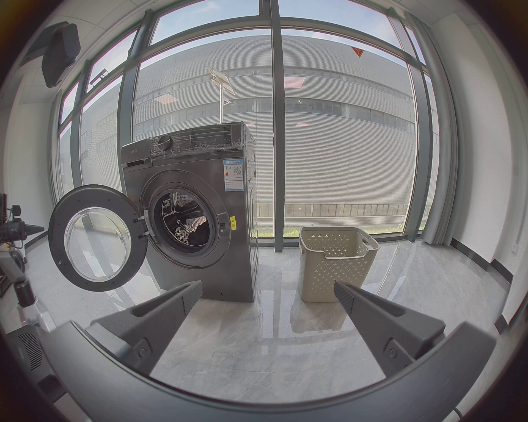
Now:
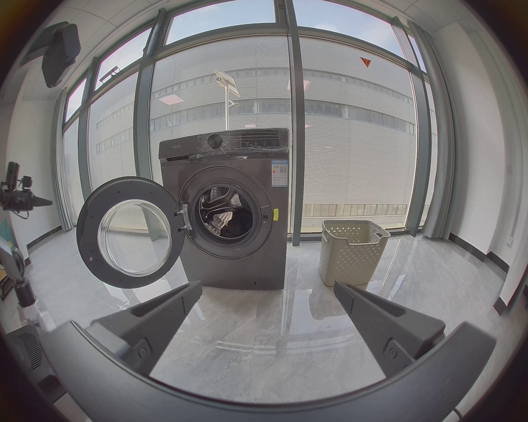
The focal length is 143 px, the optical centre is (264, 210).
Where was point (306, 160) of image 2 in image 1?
[289, 158]
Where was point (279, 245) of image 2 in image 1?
[243, 255]
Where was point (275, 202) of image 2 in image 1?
[230, 208]
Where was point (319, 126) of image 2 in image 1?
[302, 121]
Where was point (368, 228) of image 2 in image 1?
[356, 236]
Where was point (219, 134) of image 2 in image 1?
[170, 135]
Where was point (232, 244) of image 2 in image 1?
[194, 252]
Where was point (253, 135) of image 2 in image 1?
[203, 133]
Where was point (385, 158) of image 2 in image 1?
[381, 155]
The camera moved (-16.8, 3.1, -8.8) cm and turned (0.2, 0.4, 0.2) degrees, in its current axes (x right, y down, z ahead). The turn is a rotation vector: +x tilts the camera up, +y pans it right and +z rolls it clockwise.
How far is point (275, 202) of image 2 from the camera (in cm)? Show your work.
In image 1: (230, 208)
Lens distortion: small
Without the rotation = (230, 208) rotated by (-0.2, -0.4, -0.2) degrees = (229, 209)
Parallax in x = 229 - 275 = -46 px
Pixels from centre = 229 - 264 = -35 px
Depth = (focal length * move right - pixels from centre * move ahead) / parallax = (143 * (-16.8) - (-35) * (-8.8)) / (-46) = (-2402.4 - 308) / (-46) = -2710.4 / (-46) = 58.9 cm
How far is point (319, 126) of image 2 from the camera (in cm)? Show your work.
In image 1: (302, 121)
Lens distortion: too large to triangulate
Depth ≈ 99.5 cm
